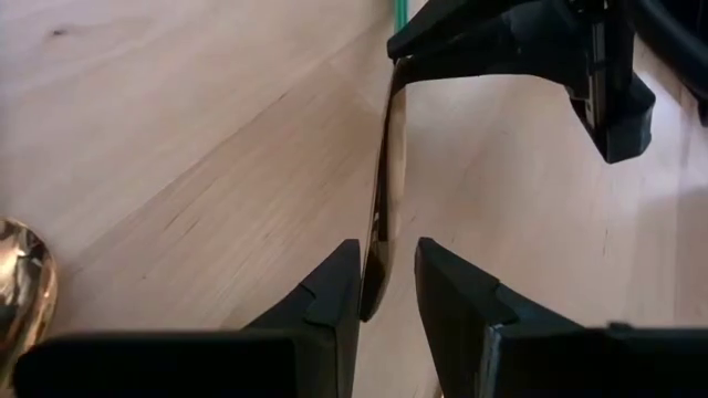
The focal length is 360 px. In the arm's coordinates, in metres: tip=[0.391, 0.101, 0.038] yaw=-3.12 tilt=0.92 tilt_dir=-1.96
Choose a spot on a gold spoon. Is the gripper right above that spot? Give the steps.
Gold spoon: pixel (28, 265)
Spot straight below the gripper: (332, 285)
Offset right in the picture ~ -0.094 m
Offset up in the picture ~ -0.005 m, after correcting for the viewing angle (in raw pixels, the point is above the landing spot)
Picture right, in the arm's axes = (cos(yaw), sin(yaw)) = (cos(-3.12), sin(-3.12)) = (-1.000, -0.022)
Picture up, in the arm's axes = (-sin(yaw), cos(yaw)) = (0.022, -1.000)
Move = offset right * picture right + offset up * picture up = -0.094 * (-1.000, -0.022) + (-0.005) * (0.022, -1.000) = (0.094, 0.007) m
Target = tip + move = (0.391, 0.101) + (0.094, 0.007) = (0.485, 0.108) m
Distance to move = sqrt(0.094**2 + 0.007**2) = 0.094 m
Lined up (within 0.02 m)? 0.094 >= 0.02, so no
